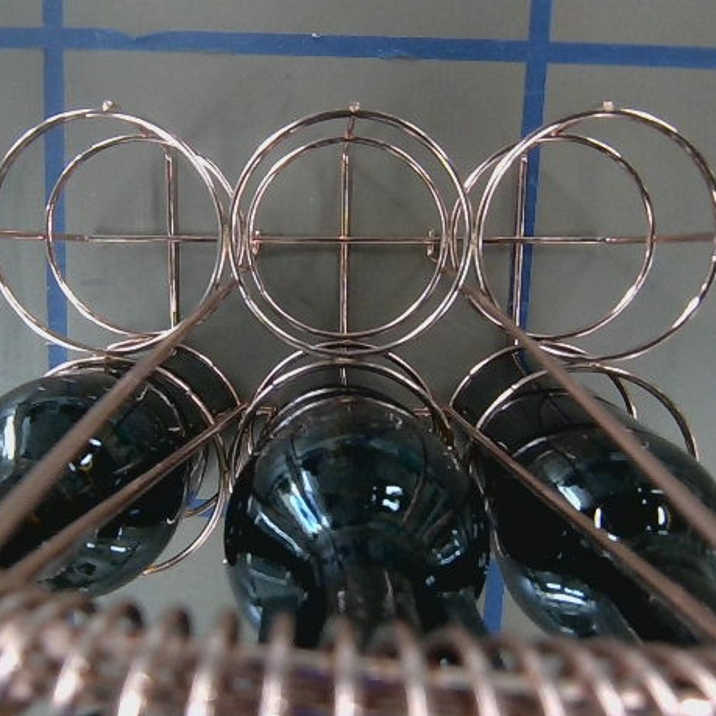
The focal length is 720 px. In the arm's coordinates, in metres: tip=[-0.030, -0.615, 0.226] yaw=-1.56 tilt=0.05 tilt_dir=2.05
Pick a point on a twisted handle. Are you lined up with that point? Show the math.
Twisted handle: at (281, 671)
Where the gripper would land: (356, 436)
Offset right in the image: about -0.015 m
Offset up in the image: about 0.019 m (measured in the arm's xy plane; from this camera angle, the point appears below the landing spot)
Image right, in the arm's axes = (cos(yaw), sin(yaw)) = (cos(-1.56), sin(-1.56)) = (0.011, -1.000)
Image up, in the arm's axes = (-sin(yaw), cos(yaw)) = (1.000, 0.011)
Move = offset right * image right + offset up * image up = -0.015 * (0.011, -1.000) + 0.019 * (1.000, 0.011) = (0.019, 0.015) m
Target = tip + move = (-0.030, -0.615) + (0.019, 0.015) = (-0.011, -0.600) m
Length of the move = sqrt(0.019^2 + 0.015^2) = 0.024 m
Lined up (within 0.02 m)? 0.024 >= 0.02, so no
